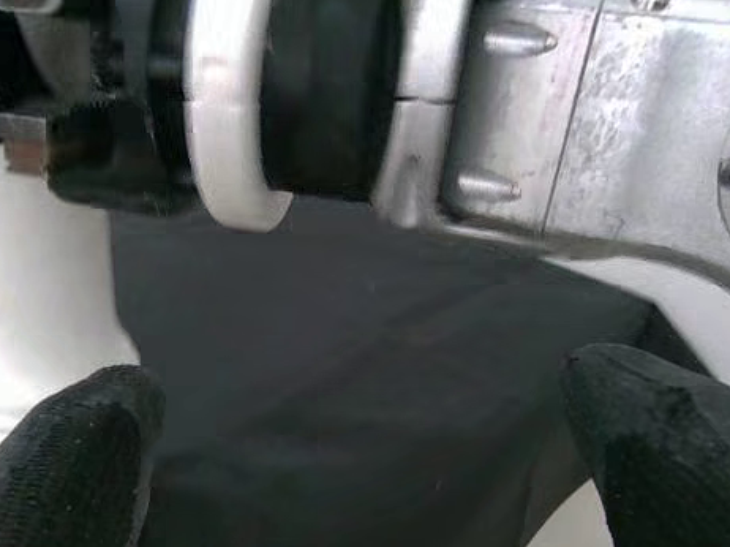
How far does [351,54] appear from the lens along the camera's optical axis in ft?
0.343

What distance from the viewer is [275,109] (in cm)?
10.7

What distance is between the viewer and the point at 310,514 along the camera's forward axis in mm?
263

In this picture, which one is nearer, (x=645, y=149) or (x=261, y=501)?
(x=645, y=149)

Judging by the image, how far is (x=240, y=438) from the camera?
0.286 m

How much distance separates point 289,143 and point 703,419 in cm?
7.4

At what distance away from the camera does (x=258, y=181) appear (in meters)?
0.115

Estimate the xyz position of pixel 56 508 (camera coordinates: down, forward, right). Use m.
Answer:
(0.024, 0.063, -0.032)

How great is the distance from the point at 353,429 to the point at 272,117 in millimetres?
223

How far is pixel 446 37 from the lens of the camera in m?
0.106

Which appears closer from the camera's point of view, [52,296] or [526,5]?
[526,5]

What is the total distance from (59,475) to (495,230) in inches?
3.26

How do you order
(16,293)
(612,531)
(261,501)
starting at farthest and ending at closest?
(261,501)
(16,293)
(612,531)

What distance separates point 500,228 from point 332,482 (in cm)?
19.1

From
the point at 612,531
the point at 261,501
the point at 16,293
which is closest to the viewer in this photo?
the point at 612,531

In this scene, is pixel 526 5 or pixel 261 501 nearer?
pixel 526 5

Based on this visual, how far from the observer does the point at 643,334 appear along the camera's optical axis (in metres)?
0.467

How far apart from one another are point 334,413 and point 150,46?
236mm

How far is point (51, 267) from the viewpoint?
0.175m

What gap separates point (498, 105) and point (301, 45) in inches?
1.37

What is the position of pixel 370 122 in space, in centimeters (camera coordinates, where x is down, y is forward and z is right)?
(-2.5, 11.0, 0.1)

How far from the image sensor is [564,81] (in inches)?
4.32

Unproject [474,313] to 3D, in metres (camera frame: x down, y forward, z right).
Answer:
(0.027, 0.424, 0.071)
